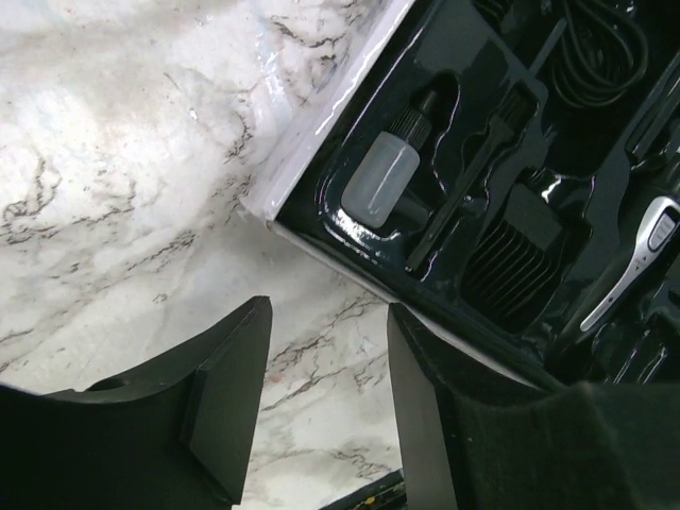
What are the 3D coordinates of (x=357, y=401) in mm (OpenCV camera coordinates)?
(8, 78, 229)

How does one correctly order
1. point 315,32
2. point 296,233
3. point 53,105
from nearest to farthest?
point 296,233 < point 53,105 < point 315,32

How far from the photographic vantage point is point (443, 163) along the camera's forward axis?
153mm

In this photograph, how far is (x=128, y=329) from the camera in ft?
0.597

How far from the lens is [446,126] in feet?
0.495

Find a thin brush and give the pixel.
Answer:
[473, 181]

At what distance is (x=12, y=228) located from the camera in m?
0.160

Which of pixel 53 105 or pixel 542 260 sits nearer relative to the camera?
pixel 53 105

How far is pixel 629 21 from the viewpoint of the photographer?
17.1cm

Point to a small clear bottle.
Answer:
[383,181]

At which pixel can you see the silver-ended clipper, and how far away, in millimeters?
[638, 256], 199 millimeters

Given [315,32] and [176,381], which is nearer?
[176,381]

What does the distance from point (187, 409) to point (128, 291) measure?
12.5 centimetres

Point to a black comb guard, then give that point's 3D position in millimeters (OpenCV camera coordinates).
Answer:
(521,256), at (75, -1, 175)

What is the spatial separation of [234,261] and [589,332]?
0.547 feet

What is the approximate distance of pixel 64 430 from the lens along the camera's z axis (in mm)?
46

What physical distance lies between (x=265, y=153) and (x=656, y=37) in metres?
0.177

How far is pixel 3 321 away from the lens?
16.6cm

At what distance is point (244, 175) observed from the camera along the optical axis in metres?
0.183

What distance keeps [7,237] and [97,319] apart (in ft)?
0.150

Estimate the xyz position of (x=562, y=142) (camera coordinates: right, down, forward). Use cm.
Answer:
(9.3, -5.0, 17.5)
